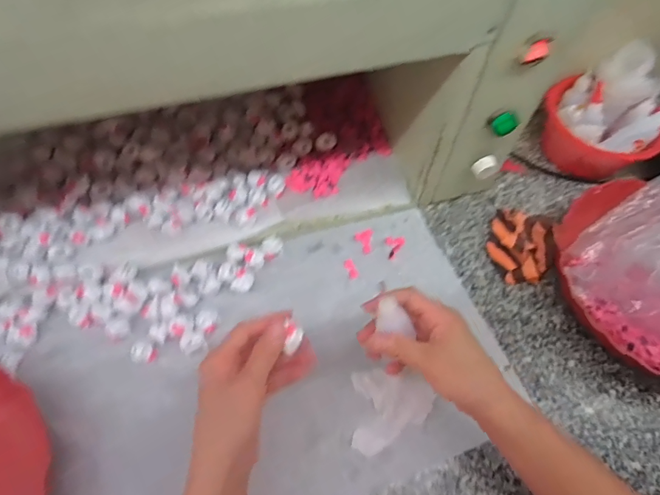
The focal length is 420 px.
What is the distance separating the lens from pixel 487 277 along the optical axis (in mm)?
498

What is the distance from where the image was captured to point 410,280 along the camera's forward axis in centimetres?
49.7

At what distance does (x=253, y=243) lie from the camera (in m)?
0.495

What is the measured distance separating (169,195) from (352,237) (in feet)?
0.752

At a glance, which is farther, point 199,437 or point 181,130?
point 181,130

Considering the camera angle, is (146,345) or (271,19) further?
(146,345)

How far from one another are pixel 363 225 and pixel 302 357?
215 mm

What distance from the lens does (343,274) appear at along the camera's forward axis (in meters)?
0.492

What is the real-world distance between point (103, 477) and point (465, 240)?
46.3 centimetres

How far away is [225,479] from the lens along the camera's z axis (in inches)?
11.87

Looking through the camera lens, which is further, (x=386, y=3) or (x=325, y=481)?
(x=325, y=481)

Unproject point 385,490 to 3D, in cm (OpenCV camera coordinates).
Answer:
(5.1, 22.6, 38.8)

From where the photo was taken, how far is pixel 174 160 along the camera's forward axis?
50.9 centimetres

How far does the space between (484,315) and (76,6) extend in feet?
1.506

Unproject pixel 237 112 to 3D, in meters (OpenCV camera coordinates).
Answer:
(-0.121, -0.177, 0.545)

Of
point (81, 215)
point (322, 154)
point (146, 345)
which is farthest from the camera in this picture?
point (322, 154)

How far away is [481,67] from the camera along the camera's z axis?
0.367 meters

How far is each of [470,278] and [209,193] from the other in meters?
0.324

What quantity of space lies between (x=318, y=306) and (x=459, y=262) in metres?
0.183

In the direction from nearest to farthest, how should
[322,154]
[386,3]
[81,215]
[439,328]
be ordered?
[386,3], [439,328], [81,215], [322,154]

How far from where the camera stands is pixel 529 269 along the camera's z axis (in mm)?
488

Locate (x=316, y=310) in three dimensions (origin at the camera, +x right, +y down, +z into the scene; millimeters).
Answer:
(-15, 69, 464)

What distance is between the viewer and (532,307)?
48.7 centimetres
